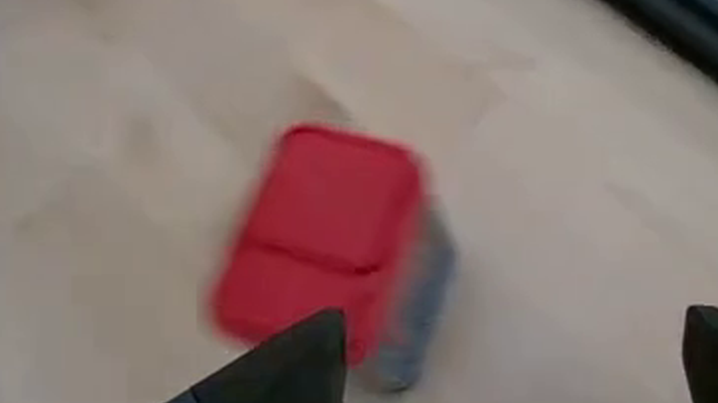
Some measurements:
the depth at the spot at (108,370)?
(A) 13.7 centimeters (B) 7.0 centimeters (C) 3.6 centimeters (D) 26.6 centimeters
D
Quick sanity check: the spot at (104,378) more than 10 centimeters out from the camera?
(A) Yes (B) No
A
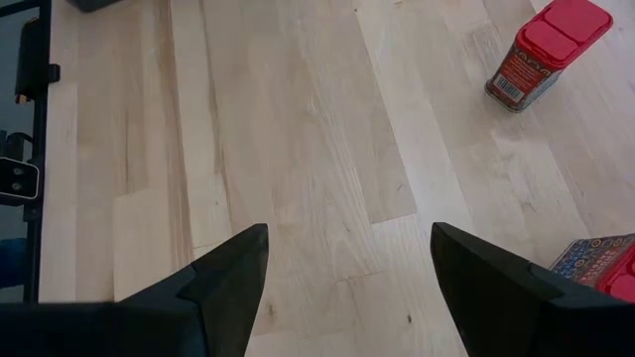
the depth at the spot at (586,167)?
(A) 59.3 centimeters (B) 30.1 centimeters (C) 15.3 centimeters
B
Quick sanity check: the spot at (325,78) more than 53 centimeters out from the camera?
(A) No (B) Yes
A
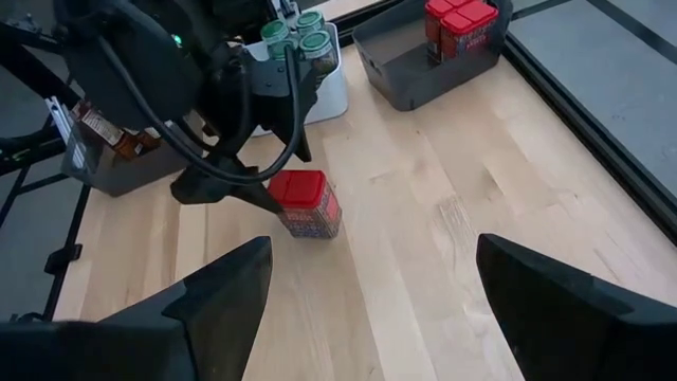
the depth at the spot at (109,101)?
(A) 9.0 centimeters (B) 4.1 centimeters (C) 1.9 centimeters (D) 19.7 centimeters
D
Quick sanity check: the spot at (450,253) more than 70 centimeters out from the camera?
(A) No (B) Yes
A
